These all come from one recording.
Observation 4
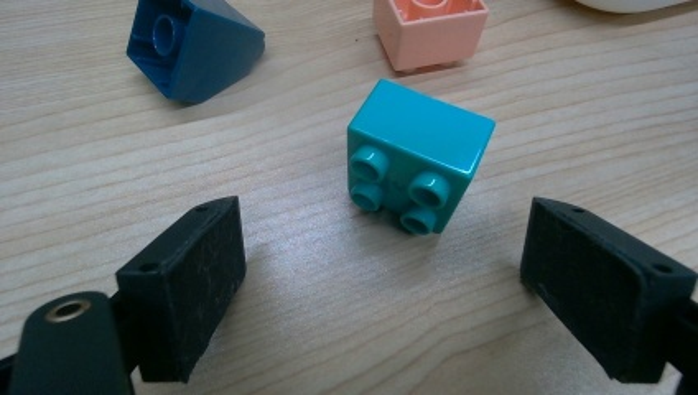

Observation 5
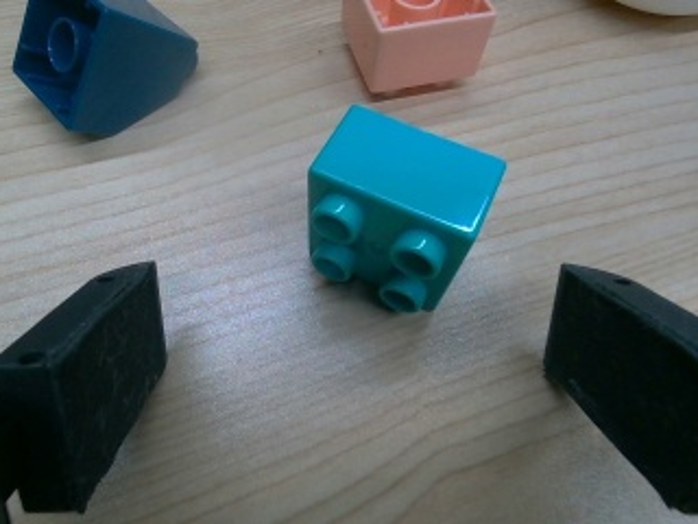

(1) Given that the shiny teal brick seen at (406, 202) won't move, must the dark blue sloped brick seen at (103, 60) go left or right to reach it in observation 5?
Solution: right
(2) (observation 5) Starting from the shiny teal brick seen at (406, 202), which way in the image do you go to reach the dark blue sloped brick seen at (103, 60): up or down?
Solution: up
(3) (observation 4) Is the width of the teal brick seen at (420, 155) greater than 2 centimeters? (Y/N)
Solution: Y
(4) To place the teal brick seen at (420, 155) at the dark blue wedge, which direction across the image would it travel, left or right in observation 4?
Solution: left
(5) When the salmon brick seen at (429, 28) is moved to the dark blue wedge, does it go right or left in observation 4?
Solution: left
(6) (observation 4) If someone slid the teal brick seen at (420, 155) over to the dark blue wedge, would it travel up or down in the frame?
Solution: up
